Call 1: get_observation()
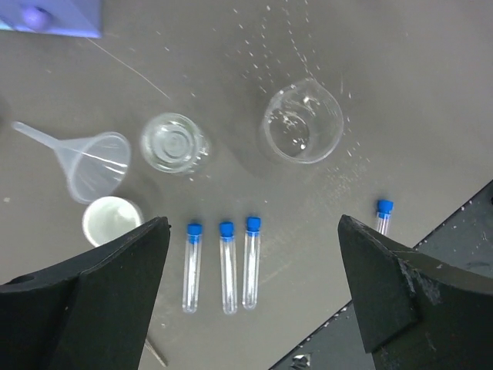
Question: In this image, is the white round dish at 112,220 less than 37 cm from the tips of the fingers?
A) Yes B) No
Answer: A)

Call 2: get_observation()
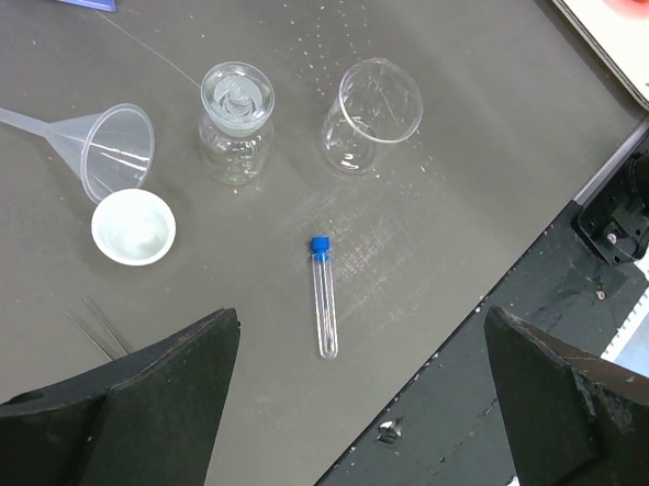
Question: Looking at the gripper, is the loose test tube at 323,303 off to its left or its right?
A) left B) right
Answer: A)

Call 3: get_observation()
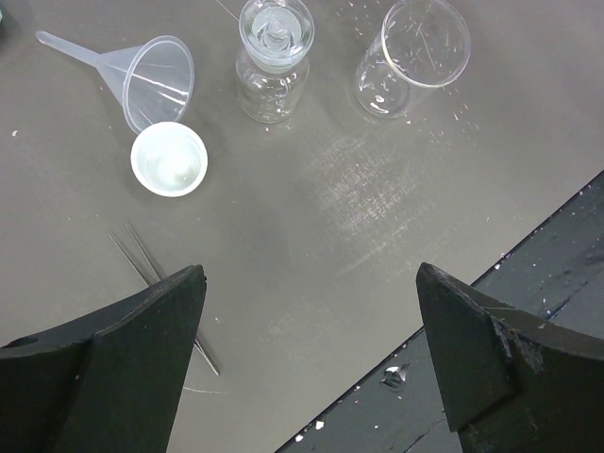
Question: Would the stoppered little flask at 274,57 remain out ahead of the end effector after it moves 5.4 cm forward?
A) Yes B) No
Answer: A)

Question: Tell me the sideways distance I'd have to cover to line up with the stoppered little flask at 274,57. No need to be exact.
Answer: 2 cm left

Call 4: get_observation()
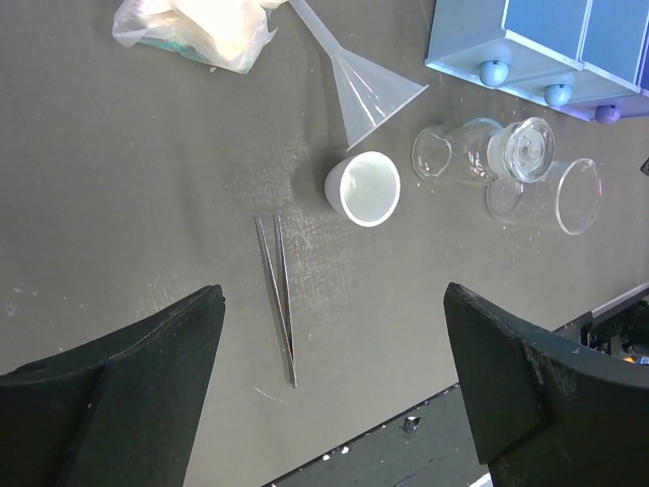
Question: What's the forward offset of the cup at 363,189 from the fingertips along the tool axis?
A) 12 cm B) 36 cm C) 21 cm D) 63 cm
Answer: A)

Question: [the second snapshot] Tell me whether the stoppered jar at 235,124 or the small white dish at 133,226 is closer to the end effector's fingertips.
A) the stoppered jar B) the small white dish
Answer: A)

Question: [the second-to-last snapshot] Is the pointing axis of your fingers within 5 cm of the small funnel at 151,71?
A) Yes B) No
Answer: B)

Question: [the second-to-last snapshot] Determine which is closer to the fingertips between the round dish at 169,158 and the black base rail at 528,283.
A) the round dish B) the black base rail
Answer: A)

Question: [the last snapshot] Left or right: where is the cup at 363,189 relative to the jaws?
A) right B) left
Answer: A)

